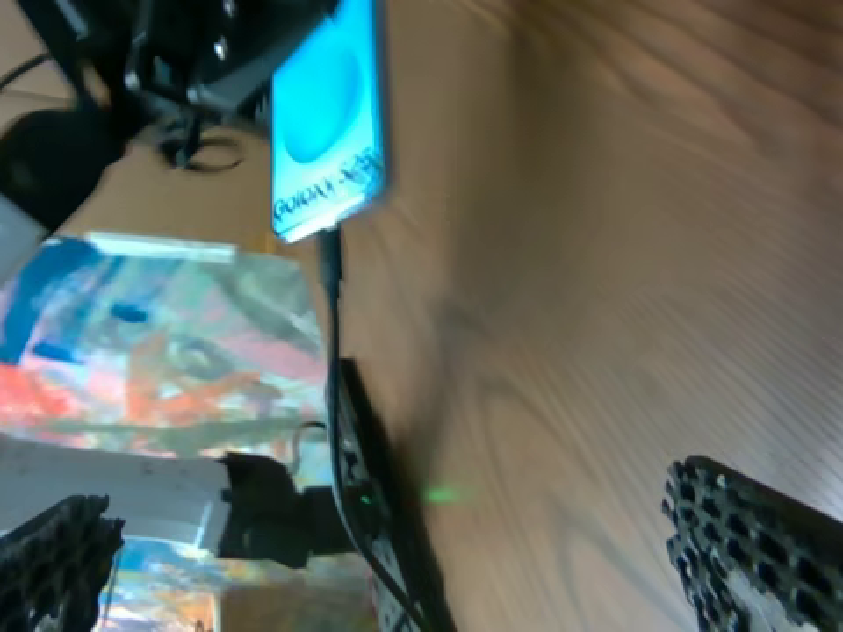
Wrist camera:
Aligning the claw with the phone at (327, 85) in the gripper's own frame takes 17 mm to the left and 60 mm up.
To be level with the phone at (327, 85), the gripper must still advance 169 mm.
